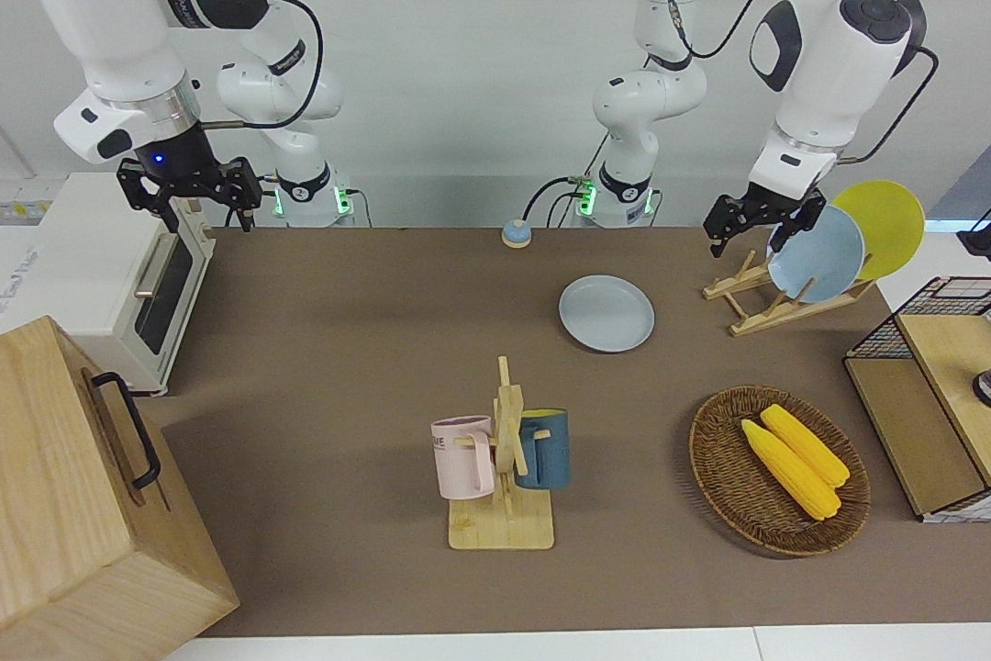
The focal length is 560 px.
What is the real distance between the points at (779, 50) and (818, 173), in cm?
14.7
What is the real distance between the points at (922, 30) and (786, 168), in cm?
20.9
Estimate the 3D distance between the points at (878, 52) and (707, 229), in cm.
28.2
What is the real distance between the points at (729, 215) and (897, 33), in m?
0.258
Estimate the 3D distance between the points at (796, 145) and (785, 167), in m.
0.029
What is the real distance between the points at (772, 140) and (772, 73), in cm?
7.4
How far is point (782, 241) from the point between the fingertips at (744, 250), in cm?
5.0
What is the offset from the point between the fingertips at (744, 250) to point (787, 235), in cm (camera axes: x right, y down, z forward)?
4.7, -1.7, -3.2
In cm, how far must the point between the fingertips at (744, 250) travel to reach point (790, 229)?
6.6
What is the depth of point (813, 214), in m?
0.777
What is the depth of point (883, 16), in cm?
55.5
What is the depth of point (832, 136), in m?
0.633
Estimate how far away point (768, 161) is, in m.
0.659
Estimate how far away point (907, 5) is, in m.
0.629
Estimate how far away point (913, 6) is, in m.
0.628
